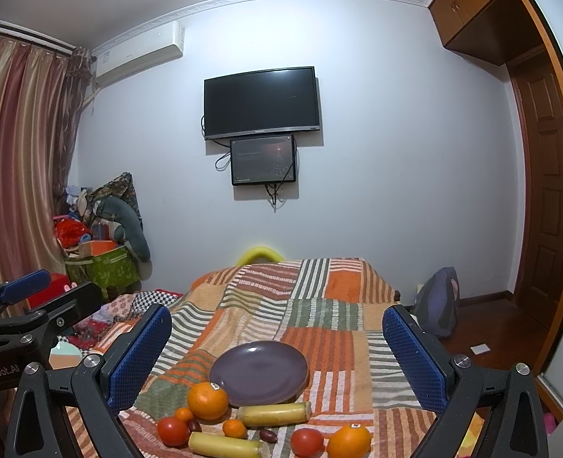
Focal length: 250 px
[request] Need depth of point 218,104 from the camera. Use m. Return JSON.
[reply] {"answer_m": 1.42}
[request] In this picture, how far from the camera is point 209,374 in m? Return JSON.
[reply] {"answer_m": 0.41}
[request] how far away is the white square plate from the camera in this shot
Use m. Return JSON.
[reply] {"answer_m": null}
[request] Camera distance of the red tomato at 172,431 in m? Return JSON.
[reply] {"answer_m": 0.24}
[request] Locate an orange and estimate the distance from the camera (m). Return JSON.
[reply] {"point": [348, 444], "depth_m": 0.22}
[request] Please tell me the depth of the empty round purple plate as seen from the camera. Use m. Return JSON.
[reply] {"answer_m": 0.43}
